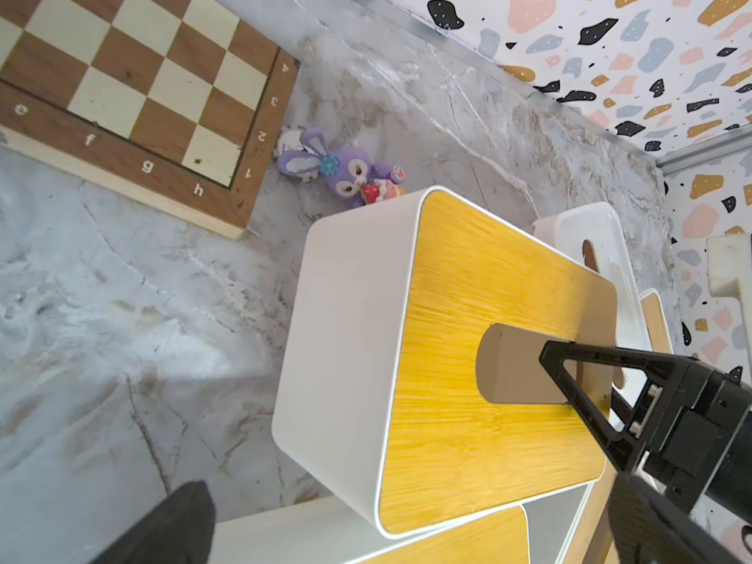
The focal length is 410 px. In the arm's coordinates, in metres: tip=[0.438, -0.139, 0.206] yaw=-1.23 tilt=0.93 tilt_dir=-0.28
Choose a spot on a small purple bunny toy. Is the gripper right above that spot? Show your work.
Small purple bunny toy: pixel (362, 180)
Spot straight below the gripper: (215, 427)
Error right in the image ~ 0.073 m
Error up in the image ~ 0.155 m
Image right, in the arm's axes = (cos(yaw), sin(yaw)) = (cos(-1.23), sin(-1.23)) = (0.334, -0.942)
Image up, in the arm's axes = (-sin(yaw), cos(yaw)) = (0.942, 0.334)
Move = error right * image right + error up * image up = 0.073 * (0.334, -0.942) + 0.155 * (0.942, 0.334) = (0.170, -0.017) m
Goal = tip + move = (0.438, -0.139) + (0.170, -0.017) = (0.608, -0.156) m
Length of the move = sqrt(0.170**2 + (-0.017)**2) = 0.171 m
Lined up (within 0.02 m)? 0.171 >= 0.02, so no
